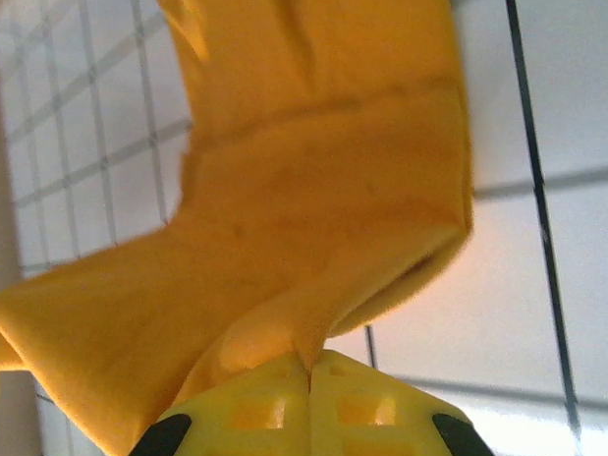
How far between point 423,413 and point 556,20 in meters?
0.19

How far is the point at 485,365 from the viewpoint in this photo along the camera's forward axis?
0.646 ft

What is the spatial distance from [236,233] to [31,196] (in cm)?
45.2

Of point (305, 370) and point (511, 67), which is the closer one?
point (305, 370)

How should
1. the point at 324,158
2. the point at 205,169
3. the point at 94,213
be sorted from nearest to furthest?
the point at 324,158 < the point at 205,169 < the point at 94,213

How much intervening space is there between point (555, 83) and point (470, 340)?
128 millimetres

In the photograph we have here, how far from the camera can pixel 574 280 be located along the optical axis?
172 millimetres

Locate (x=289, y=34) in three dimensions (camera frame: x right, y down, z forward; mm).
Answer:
(-9, -121, 243)

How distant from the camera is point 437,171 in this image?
0.634ft

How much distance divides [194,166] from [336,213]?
0.462 ft

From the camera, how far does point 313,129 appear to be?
0.784ft

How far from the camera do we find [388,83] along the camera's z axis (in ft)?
0.69

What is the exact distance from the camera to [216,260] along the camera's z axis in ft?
0.85

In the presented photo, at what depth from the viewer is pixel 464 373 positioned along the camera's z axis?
20.4 centimetres

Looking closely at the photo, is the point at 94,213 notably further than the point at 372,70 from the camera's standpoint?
Yes

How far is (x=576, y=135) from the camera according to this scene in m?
0.17

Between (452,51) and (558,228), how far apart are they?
0.324ft

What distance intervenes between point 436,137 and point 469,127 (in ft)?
0.06

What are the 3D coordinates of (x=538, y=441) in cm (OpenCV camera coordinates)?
(11.3, 10.2, 18.4)

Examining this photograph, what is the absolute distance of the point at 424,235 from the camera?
0.618ft

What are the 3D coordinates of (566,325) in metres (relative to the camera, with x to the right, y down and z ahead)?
(0.119, 0.044, 0.175)

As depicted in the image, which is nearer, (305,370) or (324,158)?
(305,370)

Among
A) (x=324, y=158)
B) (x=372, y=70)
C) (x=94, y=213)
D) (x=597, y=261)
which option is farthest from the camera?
(x=94, y=213)
